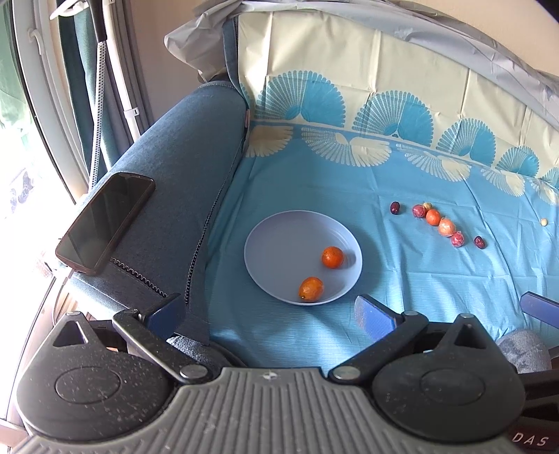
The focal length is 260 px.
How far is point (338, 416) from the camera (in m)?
0.045
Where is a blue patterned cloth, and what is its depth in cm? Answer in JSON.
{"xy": [301, 161], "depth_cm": 64.2}
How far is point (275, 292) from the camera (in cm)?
38.7
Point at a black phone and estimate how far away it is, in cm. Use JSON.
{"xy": [96, 232], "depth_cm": 25.9}
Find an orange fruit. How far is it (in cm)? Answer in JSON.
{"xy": [311, 289], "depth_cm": 36.7}
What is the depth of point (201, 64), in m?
0.636
